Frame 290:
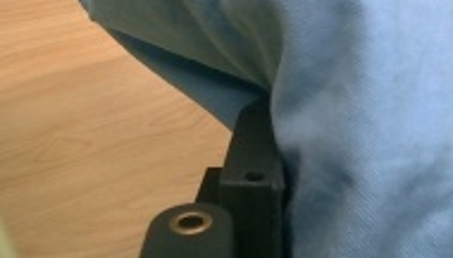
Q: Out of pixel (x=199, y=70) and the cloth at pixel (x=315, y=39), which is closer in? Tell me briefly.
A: It looks like the cloth at pixel (x=315, y=39) is nearer.
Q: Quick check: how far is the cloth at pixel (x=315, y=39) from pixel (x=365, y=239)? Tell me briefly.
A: I get 3.1 cm.
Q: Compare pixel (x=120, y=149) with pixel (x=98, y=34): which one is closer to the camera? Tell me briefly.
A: Pixel (x=120, y=149) sits closer.
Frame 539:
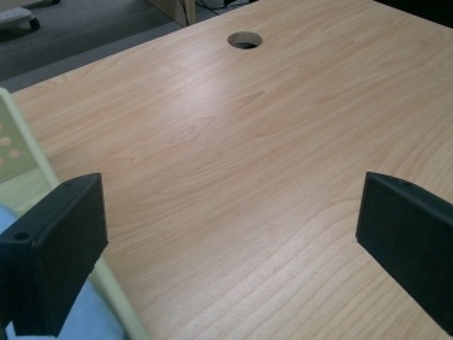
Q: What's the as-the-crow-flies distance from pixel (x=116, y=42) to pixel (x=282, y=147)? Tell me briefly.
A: I'd say 153.1 cm.
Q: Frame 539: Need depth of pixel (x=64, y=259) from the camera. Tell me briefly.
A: 6.7 cm or so.
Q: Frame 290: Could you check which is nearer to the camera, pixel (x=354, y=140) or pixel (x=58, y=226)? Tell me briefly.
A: I'd say pixel (x=354, y=140).
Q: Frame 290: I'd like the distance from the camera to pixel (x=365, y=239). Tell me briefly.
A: That's 7.3 cm.
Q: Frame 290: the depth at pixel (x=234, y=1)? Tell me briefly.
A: 8.6 cm.
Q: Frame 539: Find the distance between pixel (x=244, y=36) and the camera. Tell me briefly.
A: I'd say 44.5 cm.
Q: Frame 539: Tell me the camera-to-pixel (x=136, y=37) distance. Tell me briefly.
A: 158.1 cm.
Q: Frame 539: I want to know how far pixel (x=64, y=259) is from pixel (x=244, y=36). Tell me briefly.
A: Just about 43.9 cm.
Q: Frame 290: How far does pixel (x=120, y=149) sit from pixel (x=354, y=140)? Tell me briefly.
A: Around 26.4 cm, point to point.
